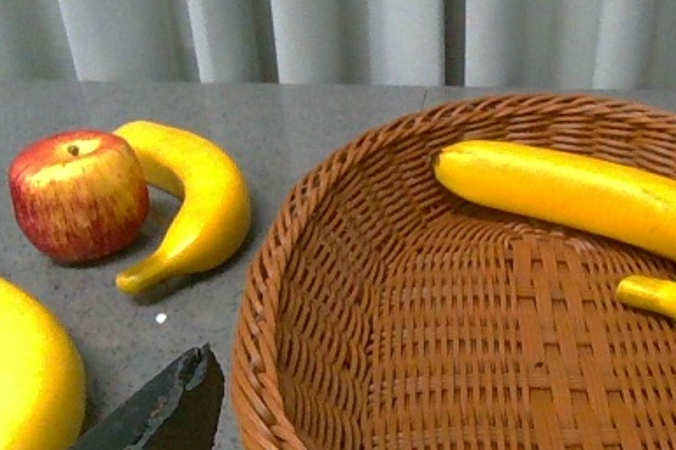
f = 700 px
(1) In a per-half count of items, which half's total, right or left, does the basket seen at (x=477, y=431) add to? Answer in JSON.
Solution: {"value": "right"}
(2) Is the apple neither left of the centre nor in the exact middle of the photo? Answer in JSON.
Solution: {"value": "no"}
